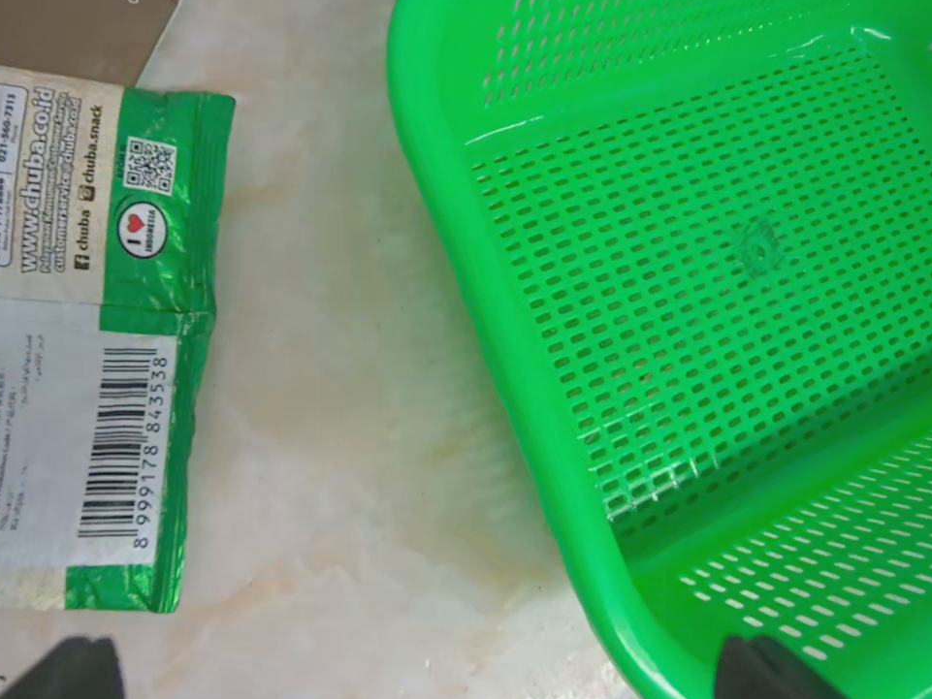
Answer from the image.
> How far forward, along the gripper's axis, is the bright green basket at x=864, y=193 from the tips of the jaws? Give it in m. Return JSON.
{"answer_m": 0.257}
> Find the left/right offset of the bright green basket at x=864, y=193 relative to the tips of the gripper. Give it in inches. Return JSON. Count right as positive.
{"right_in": 9.6}
